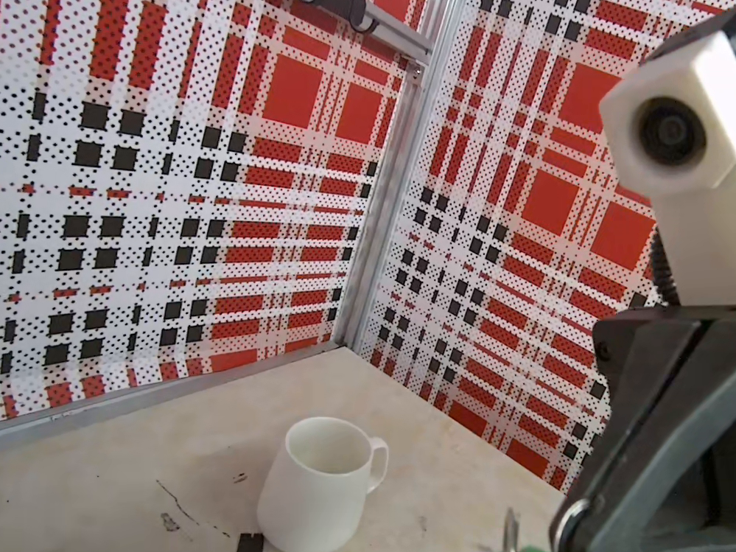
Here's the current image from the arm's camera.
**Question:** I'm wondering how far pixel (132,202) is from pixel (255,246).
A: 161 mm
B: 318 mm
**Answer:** A: 161 mm

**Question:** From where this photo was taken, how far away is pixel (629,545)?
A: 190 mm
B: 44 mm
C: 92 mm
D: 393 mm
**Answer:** C: 92 mm

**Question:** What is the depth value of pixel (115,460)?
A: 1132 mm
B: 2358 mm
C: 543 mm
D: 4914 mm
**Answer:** C: 543 mm

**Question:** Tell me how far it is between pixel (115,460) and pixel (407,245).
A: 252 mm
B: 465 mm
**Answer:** B: 465 mm

